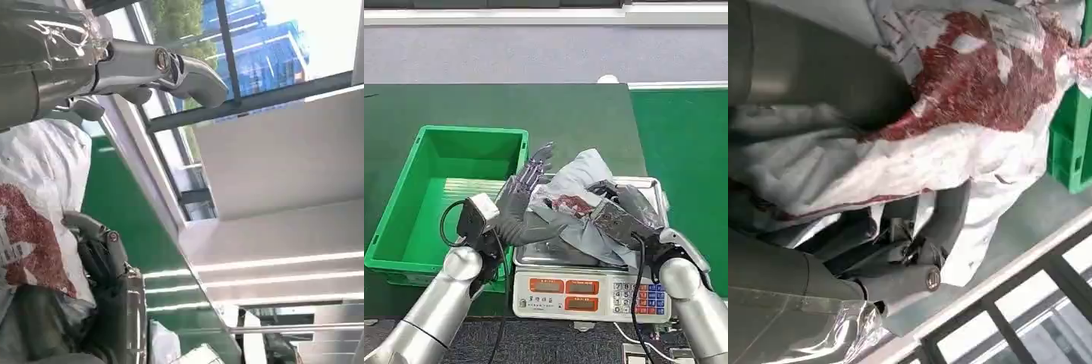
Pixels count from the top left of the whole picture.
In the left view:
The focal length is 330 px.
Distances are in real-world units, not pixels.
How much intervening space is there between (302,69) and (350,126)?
0.608 meters

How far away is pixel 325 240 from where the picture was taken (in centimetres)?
317.8

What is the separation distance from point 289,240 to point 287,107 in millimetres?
1290

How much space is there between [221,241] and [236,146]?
1.056 meters

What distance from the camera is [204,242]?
3549mm

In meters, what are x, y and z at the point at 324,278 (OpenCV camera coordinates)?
(1.302, 0.892, 3.195)

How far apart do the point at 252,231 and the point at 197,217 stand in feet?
2.204

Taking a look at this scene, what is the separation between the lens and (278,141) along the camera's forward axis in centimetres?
294.7

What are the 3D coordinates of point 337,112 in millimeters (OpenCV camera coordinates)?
(1220, -551, 2747)

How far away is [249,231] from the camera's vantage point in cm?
346.0

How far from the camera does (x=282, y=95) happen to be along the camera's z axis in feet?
9.154

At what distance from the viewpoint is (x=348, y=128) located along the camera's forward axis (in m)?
2.823

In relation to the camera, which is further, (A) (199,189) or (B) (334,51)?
(A) (199,189)

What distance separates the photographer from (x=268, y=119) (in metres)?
2.829

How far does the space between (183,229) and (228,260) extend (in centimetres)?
66.7

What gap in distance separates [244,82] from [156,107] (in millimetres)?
794

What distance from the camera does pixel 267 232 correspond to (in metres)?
3.393

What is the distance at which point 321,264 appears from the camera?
122.82 inches

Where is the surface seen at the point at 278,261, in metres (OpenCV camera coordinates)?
(0.881, 0.749, 3.173)
